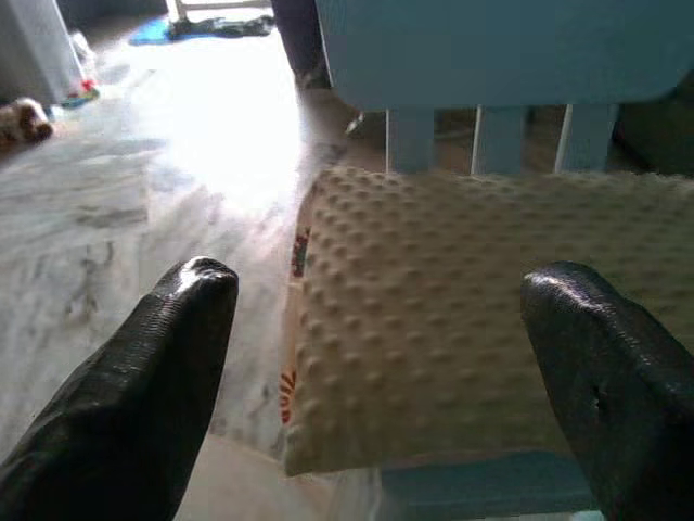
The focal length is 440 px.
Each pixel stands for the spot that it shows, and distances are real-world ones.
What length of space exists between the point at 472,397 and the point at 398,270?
4.04 inches

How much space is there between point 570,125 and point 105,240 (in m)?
0.978

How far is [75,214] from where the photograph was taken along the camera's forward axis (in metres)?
1.093

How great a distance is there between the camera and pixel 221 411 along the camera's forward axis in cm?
71.8

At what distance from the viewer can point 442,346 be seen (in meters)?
0.282

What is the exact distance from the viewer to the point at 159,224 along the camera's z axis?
1.057 metres

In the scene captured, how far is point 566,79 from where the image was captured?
0.418 m

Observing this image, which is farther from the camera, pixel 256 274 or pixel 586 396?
pixel 256 274

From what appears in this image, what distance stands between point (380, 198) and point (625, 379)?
335 mm

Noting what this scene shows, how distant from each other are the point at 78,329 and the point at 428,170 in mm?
751

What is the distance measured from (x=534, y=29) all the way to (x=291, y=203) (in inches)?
30.61

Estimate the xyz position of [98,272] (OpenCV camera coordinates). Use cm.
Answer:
(-54.4, 2.5, 94.4)

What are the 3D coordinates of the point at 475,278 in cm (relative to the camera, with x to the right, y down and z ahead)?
(8.8, 1.2, 31.8)

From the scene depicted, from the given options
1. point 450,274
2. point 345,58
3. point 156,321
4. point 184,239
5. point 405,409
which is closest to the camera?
point 156,321

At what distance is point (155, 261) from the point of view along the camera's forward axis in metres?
0.967

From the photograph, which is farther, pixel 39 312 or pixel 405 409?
pixel 39 312

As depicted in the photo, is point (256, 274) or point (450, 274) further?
point (256, 274)

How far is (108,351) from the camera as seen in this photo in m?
0.066

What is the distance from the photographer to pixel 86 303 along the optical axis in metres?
0.886

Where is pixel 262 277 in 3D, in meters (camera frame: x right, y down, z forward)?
(-0.186, 0.034, 0.923)

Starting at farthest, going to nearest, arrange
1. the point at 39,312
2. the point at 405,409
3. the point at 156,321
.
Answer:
the point at 39,312
the point at 405,409
the point at 156,321

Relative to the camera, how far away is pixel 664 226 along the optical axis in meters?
0.364

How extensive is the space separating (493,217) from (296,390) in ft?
0.693
